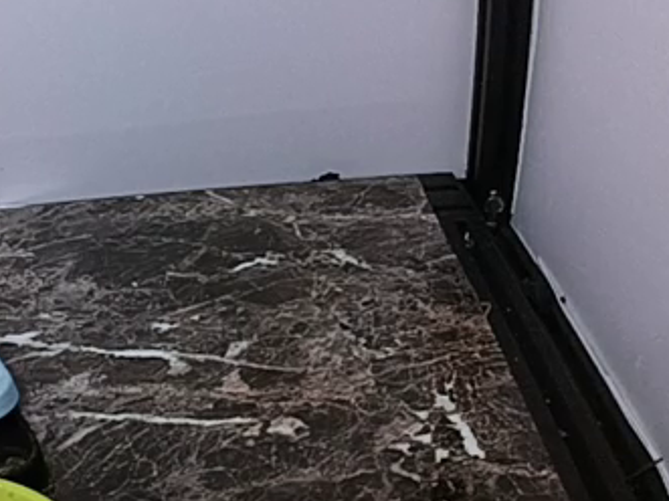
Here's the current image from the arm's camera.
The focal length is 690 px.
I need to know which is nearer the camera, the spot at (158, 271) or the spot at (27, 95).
The spot at (158, 271), I think.
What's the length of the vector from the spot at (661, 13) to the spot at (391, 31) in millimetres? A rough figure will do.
I get 205 mm.
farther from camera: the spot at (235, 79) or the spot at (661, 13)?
The farther one is the spot at (235, 79).
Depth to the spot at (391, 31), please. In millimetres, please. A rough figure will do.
Somewhere near 454 mm.
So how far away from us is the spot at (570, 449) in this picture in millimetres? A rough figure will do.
Its depth is about 277 mm.
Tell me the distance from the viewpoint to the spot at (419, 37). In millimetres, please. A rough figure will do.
460 mm from the camera.
